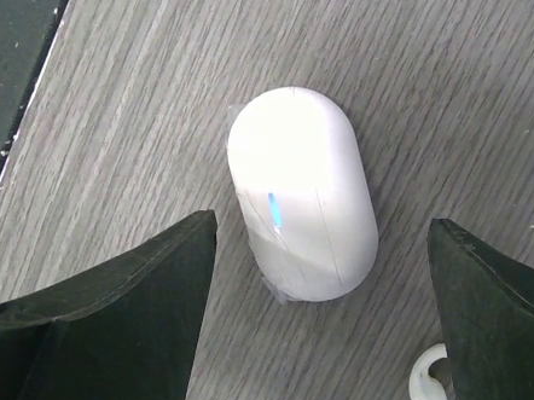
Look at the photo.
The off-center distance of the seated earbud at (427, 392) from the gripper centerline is 37 millimetres right.
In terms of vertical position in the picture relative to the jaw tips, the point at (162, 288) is further down.
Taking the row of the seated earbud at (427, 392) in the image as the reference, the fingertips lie above it.
